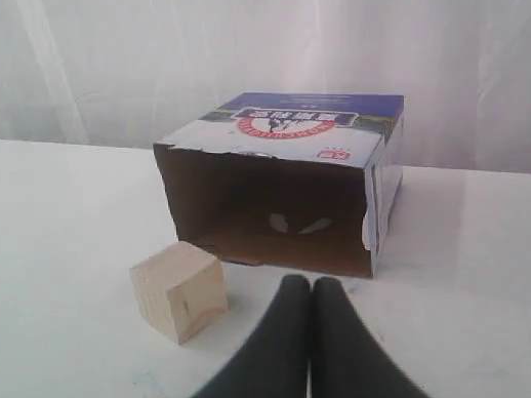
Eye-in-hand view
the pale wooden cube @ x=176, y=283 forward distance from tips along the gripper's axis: 11.6 inches
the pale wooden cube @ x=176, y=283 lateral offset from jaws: 4.6 inches left
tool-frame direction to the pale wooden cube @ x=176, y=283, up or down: down
